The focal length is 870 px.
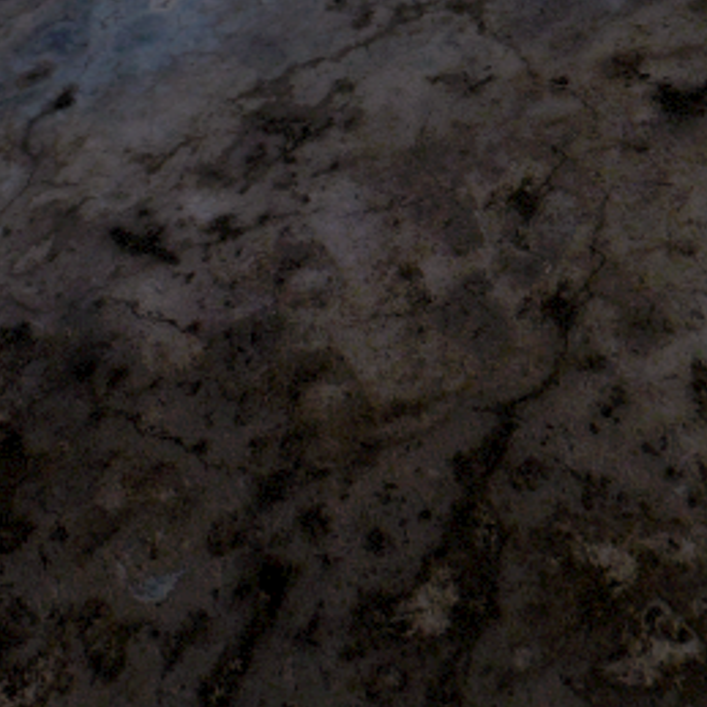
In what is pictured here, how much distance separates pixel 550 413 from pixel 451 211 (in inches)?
20.7

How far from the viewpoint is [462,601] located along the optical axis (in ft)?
4.43

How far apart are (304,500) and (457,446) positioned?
28 cm

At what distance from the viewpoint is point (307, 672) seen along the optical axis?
136 cm

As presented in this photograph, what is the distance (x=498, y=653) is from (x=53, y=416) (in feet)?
3.32

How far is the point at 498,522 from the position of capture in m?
1.41

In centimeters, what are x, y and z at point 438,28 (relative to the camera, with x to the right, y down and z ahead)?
(22, -77, 214)

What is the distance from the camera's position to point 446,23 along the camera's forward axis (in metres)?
2.14

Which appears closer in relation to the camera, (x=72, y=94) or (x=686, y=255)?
(x=686, y=255)

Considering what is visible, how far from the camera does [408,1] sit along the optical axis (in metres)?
2.23

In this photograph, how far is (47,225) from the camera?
6.97 ft

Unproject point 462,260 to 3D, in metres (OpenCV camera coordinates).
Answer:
(0.22, -0.18, 1.73)

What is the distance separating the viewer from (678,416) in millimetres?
1416

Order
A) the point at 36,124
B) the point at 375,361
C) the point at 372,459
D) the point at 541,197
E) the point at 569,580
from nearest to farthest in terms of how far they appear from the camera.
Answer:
the point at 569,580 < the point at 372,459 < the point at 375,361 < the point at 541,197 < the point at 36,124

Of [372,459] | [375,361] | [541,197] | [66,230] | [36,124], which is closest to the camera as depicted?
[372,459]

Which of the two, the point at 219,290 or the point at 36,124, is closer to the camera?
the point at 219,290

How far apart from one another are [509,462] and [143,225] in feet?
3.41

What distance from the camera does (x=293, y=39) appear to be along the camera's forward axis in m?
2.26

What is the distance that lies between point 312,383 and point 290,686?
559mm

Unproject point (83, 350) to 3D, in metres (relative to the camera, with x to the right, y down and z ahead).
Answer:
(-0.54, 0.00, 1.88)

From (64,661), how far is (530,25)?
5.44ft

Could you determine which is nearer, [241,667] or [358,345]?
[241,667]

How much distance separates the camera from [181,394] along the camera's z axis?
174cm
